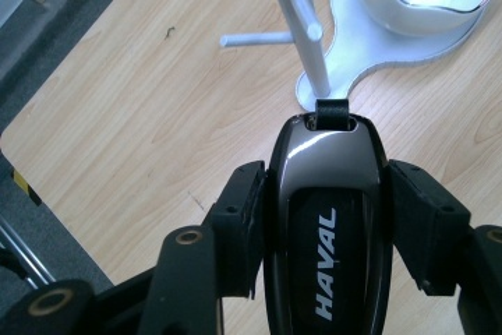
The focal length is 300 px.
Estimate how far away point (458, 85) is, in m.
0.323
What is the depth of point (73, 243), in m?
1.084
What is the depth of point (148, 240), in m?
0.369
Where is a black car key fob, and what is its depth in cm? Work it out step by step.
Pixel: (326, 219)
Opposite edges: (267, 217), (388, 217)
Size in pixels = 388 − 267 = 121 px
Physical size ≈ 3.8 cm
Distance = focal length × physical size ÷ size in pixels = 300 × 3.8 ÷ 121 = 9.4 cm
